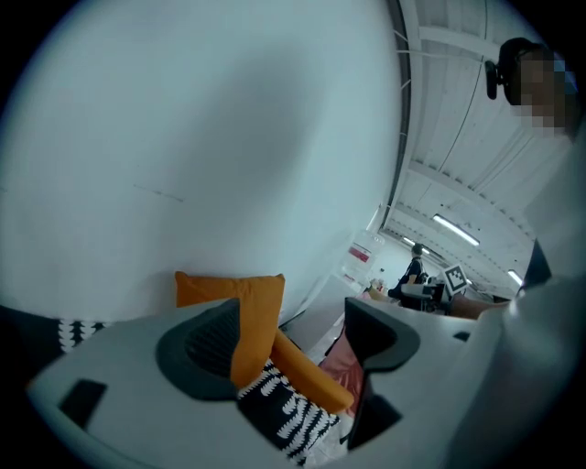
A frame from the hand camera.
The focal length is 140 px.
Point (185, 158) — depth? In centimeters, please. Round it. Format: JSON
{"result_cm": 20}
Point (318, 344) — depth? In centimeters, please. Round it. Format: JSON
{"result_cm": 111}
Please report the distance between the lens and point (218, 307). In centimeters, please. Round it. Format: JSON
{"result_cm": 7}
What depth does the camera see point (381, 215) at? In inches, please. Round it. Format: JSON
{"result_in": 147}
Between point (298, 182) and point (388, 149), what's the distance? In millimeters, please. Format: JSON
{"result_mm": 1356}
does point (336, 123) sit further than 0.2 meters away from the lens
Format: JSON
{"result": true}
